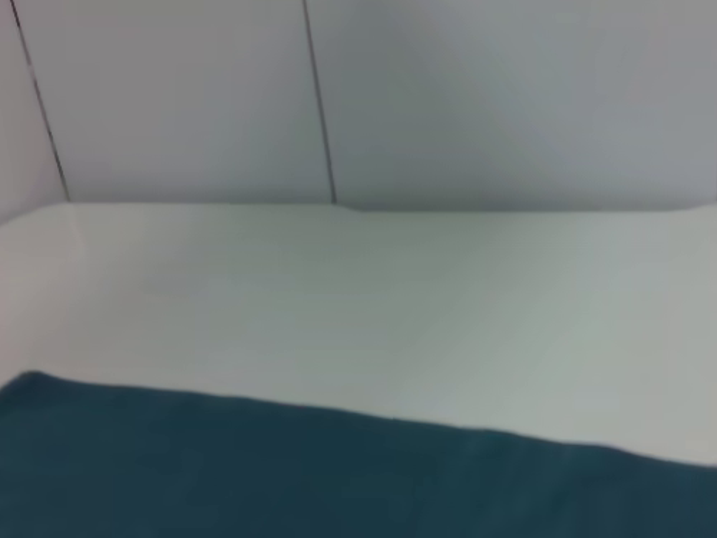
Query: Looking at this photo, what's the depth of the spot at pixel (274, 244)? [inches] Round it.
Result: 34
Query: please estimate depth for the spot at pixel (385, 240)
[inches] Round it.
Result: 33
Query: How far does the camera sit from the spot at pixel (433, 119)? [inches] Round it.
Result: 34
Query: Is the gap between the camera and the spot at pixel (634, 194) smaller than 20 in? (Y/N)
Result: N
